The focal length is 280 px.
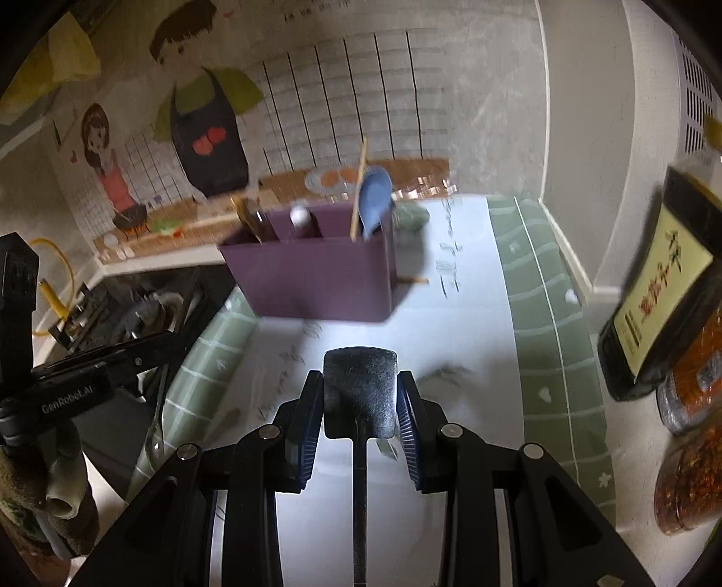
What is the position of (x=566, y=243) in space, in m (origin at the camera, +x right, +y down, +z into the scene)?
(0.252, -0.077, 0.263)

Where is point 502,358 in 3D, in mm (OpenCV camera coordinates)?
(140, 50, 243)

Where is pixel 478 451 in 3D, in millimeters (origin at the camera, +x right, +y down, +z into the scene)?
(33, 40, 65)

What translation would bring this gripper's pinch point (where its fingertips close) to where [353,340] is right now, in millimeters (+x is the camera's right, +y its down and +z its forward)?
(-8, -1, 164)

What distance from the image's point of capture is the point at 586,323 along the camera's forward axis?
0.673 feet

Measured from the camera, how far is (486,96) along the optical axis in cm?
25.5

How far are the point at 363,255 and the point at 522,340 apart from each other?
0.18 metres

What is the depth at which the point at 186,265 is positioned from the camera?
0.49 metres

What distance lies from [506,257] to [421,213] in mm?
133

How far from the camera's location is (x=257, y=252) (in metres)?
0.26

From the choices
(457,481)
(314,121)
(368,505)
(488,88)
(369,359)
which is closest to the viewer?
(457,481)

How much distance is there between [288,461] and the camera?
0.07 metres

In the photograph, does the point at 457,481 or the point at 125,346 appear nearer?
the point at 457,481

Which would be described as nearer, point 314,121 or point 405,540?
point 405,540

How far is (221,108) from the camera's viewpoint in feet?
1.06

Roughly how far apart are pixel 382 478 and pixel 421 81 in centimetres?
43.5

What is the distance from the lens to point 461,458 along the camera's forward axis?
6.3cm

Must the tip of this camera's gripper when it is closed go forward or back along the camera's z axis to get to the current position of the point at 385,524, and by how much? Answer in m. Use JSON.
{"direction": "forward", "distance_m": 0.031}

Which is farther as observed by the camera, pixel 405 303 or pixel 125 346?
pixel 405 303

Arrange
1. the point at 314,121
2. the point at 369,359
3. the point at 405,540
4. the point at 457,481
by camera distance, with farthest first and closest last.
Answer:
the point at 314,121, the point at 405,540, the point at 369,359, the point at 457,481

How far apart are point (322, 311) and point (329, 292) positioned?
31 millimetres

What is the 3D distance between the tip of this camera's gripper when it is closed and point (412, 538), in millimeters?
139

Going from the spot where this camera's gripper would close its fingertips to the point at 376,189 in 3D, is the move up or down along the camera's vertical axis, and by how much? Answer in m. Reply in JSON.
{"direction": "up", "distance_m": 0.156}

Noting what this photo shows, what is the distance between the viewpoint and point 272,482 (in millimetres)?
62

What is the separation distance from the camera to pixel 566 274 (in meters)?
0.24

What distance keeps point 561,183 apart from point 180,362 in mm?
546

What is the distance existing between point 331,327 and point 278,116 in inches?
12.64
